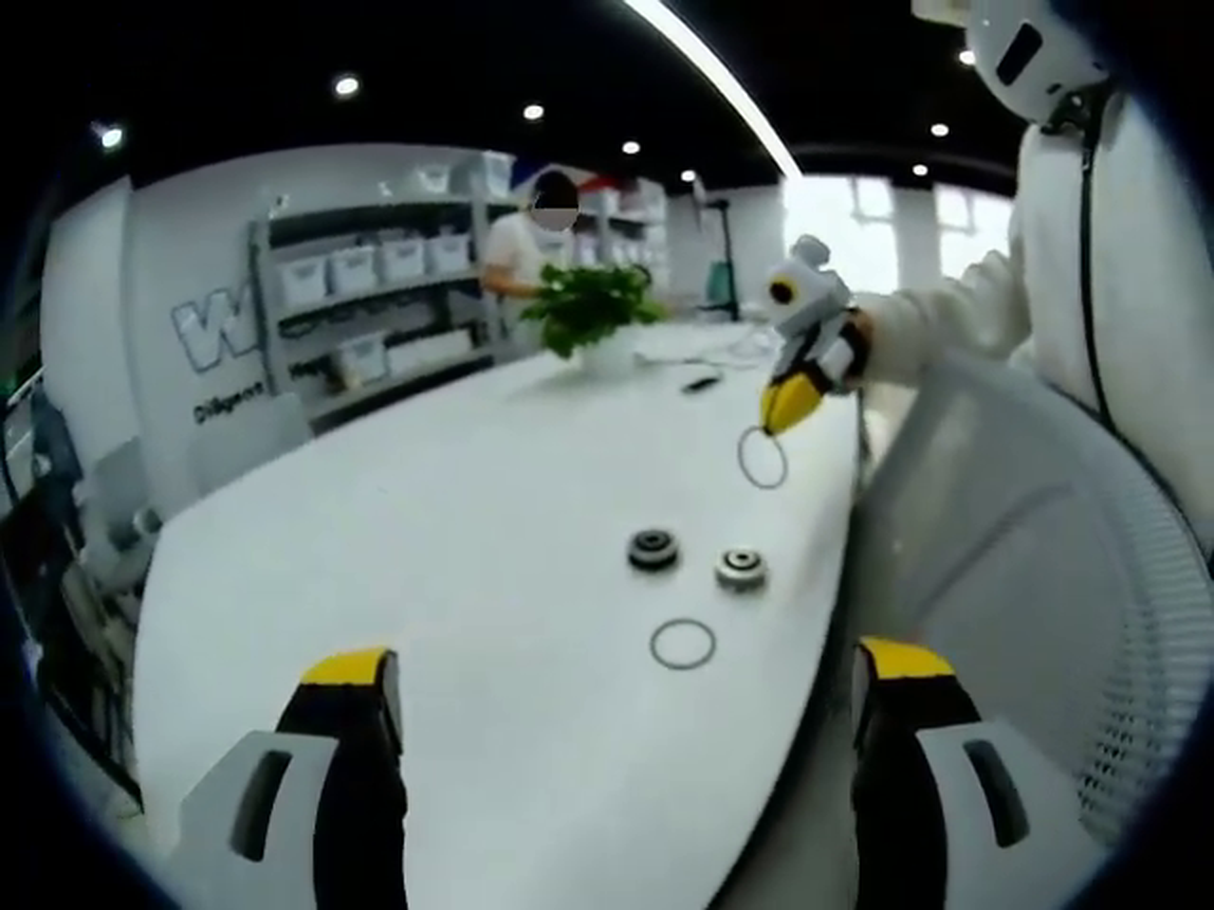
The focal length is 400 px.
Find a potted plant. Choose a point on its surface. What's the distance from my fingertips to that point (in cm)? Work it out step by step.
Where the fingertips would meet: at (630, 653), depth ≈ 11.6 cm
Potted plant: at (583, 308), depth ≈ 89.1 cm
Forward = object depth − fingertip depth = 89.1 − 11.6 = 77.5 cm
Right of the fingertips ≈ -8.7 cm
Down from the fingertips ≈ -42.4 cm
Distance = √(forward² + right² + down²) = √(77.5² + (-8.7)² + (-42.4)²) = 88.8 cm
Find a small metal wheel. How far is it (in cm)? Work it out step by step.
Pixel: (651, 548)
Edge pixels: (628, 550), (678, 550)
Apparent size = 678 − 628 = 50 px
Actual size ≈ 4.0 cm
Distance = focal length × actual size ÷ apparent size = 400 × 4.0 ÷ 50 = 32.0 cm
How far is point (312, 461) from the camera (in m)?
0.71
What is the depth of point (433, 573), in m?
0.34
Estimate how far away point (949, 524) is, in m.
0.20
